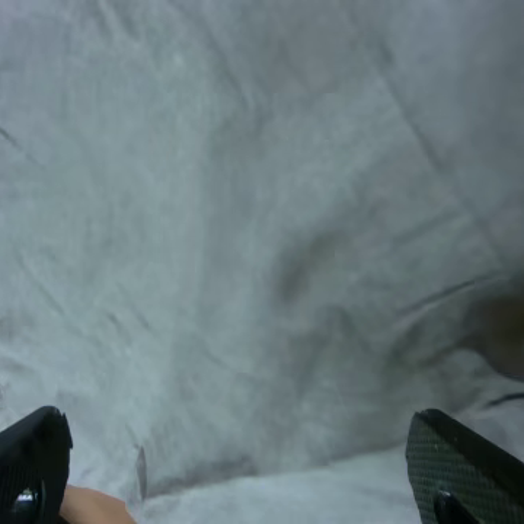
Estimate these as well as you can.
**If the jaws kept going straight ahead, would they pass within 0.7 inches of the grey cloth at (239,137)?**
Nope

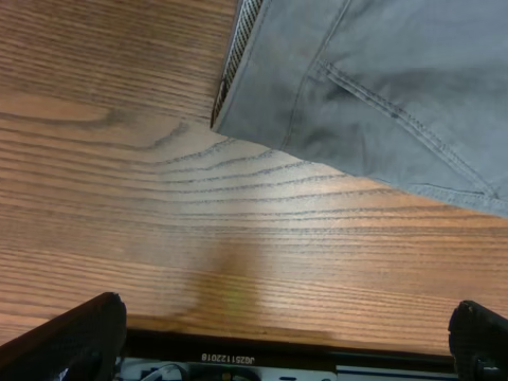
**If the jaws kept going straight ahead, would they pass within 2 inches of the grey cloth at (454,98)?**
Nope

